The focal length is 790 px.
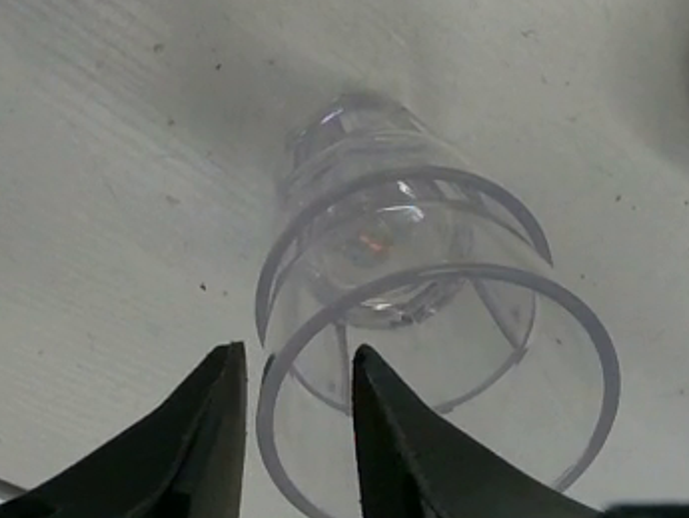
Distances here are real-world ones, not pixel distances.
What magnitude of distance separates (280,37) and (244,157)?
35 mm

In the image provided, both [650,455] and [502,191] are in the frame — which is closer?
[502,191]

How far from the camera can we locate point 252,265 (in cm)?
23.6

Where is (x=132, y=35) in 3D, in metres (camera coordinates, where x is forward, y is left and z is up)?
(0.196, 0.054, 0.057)

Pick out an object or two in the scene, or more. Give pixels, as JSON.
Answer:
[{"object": "small clear bluish cup", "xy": [416, 275]}]

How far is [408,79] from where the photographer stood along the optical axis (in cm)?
21.3

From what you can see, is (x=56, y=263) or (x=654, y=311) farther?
(x=654, y=311)

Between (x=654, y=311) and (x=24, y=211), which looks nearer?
(x=24, y=211)

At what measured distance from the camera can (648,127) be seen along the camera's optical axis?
0.233m

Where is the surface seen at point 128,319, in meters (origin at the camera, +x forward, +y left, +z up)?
(0.240, 0.067, -0.018)

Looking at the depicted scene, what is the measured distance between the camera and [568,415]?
0.950 feet

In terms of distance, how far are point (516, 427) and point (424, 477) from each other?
0.219 meters

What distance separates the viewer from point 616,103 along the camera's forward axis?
227 millimetres

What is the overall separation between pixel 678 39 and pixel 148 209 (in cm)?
15.5

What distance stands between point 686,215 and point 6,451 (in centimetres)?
23.4

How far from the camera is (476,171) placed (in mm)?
231

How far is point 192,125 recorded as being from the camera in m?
0.211

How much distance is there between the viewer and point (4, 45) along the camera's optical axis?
0.192 meters
